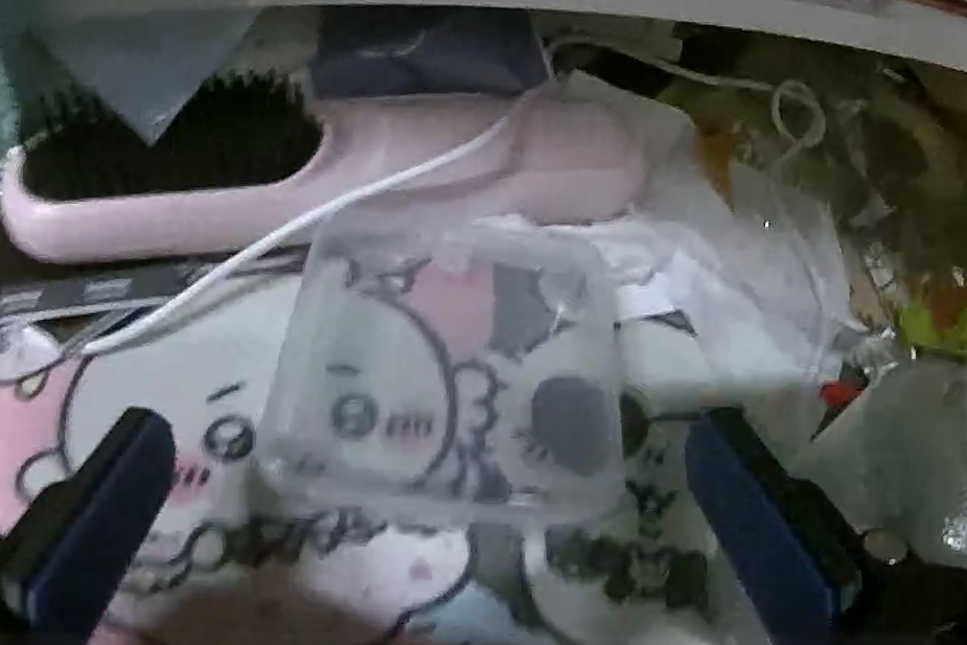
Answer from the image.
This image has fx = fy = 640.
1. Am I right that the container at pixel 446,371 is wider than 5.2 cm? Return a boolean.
true
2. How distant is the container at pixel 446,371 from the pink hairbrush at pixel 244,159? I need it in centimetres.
7.5 cm or so.
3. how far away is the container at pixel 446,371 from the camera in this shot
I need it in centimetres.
It's about 16.1 cm away.
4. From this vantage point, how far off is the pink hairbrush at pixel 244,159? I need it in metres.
Around 0.160 m.
